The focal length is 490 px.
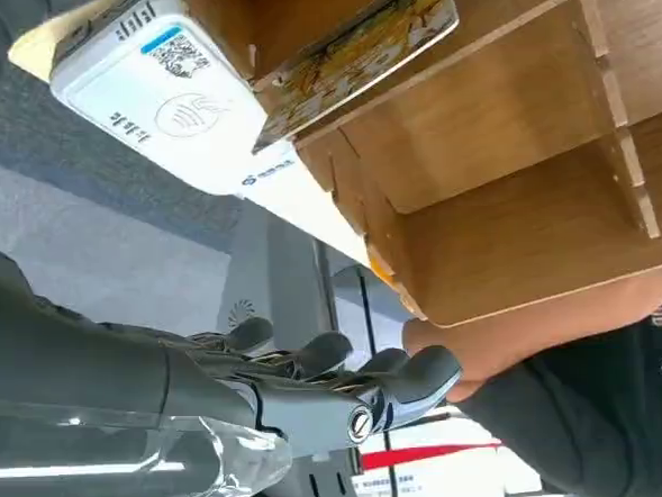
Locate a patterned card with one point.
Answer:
[359, 50]

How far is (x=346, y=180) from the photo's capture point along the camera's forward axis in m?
0.22

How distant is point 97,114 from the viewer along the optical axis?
0.750ft

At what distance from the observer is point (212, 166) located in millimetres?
291

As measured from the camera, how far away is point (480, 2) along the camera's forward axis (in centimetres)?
15.7

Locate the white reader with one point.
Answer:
(161, 100)

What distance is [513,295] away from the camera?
23.1 centimetres

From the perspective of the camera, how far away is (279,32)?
0.543 ft

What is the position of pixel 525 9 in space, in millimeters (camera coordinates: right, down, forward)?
(58, -72, 146)

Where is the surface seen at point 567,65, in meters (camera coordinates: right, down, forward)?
(0.099, -0.077, 0.206)

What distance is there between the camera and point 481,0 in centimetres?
15.7

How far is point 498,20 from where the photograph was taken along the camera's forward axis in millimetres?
150
